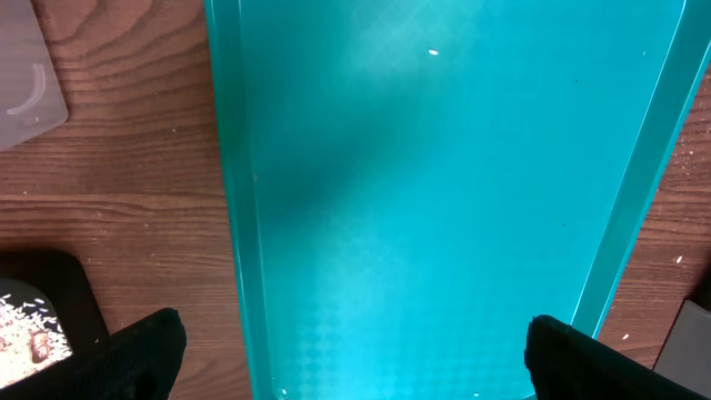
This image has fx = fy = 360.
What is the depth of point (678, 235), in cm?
29.7
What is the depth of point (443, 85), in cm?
23.2
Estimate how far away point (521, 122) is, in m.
0.245
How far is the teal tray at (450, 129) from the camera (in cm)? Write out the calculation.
Real size ~ 30.1 cm
Edges: (228, 200), (650, 200)
Size in the image = 650 - 228 = 422 px
Depth = focal length * real size / size in the image = 360 * 30.1 / 422 = 25.7 cm
